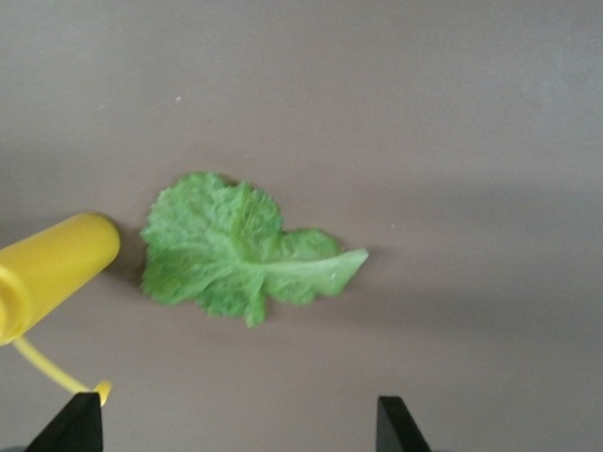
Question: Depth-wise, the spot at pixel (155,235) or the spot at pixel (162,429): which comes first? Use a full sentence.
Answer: Looking at the spot at pixel (155,235) and the spot at pixel (162,429), the camera sits closer to the spot at pixel (155,235).

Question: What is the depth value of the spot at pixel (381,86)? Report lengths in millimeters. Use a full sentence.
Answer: The spot at pixel (381,86) appears at a camera distance of 345 millimetres.

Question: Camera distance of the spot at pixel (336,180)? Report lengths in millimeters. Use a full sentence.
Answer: The estimated depth of the spot at pixel (336,180) from the camera is 362 millimetres.

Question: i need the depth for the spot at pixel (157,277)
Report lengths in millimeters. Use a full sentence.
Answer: The spot at pixel (157,277) has a depth from the camera of 362 millimetres.

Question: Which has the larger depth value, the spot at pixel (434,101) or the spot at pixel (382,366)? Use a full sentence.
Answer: Depth comparison of the spot at pixel (434,101) and the spot at pixel (382,366): the farther is the spot at pixel (382,366).

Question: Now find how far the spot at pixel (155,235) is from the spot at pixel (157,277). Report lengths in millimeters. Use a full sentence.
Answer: A string stretched from the spot at pixel (157,277) to the spot at pixel (155,235) would measure 34 millimetres.

